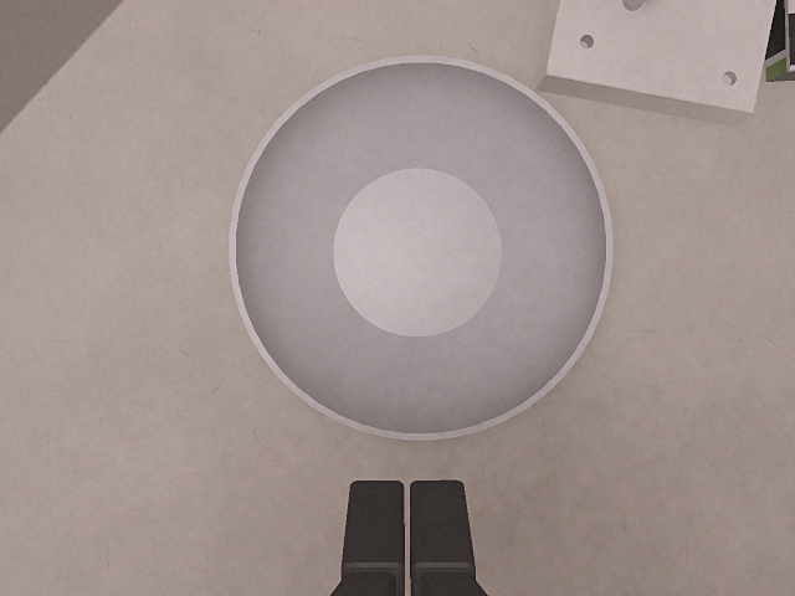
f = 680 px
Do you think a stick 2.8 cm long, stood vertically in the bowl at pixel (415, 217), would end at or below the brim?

Yes

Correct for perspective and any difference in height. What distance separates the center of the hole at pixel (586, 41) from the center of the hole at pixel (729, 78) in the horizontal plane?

About 6.1 cm

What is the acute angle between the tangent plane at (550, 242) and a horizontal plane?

About 46 degrees

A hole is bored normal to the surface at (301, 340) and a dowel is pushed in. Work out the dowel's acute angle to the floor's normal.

About 53 degrees

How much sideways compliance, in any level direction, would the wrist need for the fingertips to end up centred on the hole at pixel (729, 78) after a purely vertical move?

About 18.5 cm

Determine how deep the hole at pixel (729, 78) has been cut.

About 0.5 cm

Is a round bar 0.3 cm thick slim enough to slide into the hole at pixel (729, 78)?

Yes

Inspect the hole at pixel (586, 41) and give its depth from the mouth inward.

About 0.8 cm

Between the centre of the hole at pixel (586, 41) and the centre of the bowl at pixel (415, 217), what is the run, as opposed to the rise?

About 11.1 cm

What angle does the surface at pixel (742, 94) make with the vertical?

About 90 degrees

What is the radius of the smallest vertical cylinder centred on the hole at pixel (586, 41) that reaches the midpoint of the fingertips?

About 16.1 cm

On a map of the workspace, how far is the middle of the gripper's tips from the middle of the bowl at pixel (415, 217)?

About 5.6 cm

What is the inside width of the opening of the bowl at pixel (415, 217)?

About 14.2 cm

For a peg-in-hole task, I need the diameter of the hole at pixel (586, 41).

About 0.6 cm

